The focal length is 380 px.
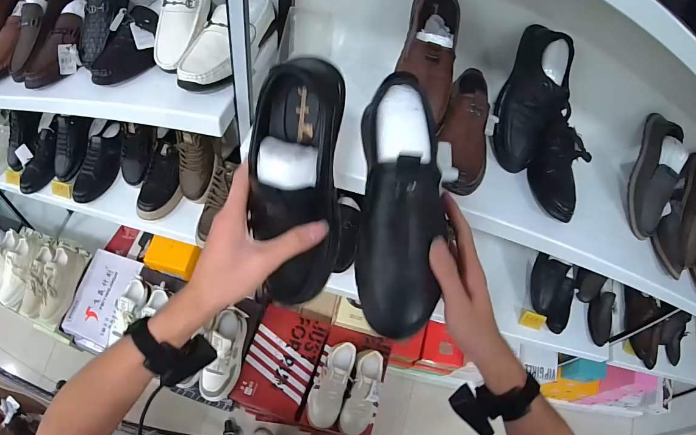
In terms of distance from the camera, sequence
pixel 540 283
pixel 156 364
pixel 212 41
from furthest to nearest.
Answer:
pixel 540 283 > pixel 212 41 > pixel 156 364

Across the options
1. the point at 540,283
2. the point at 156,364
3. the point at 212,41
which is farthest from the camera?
the point at 540,283

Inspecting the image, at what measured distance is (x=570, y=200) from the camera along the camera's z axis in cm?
56.6

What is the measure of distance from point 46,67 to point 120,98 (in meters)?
0.18

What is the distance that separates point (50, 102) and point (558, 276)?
126.8 centimetres

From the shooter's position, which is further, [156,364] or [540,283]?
[540,283]

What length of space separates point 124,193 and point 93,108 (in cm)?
38.3

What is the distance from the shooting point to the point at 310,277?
383mm

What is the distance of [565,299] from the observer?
951mm

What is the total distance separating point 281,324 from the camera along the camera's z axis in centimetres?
110.2

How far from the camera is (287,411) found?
0.97 meters

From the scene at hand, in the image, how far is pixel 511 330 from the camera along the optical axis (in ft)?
3.23

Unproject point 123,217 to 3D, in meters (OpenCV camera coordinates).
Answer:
(-0.576, -0.010, 0.850)

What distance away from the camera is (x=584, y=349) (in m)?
0.94

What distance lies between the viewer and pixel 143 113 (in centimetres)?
51.9

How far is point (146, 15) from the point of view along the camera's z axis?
51.8cm

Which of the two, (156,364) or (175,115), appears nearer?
(156,364)

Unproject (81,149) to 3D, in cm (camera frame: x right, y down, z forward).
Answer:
(-70.1, -20.5, 81.6)

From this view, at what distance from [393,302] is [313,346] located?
814 mm

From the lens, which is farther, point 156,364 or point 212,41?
point 212,41

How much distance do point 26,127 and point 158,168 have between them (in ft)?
1.63

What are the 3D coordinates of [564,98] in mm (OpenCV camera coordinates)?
(358, -196, 517)

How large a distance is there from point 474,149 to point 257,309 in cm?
81.5
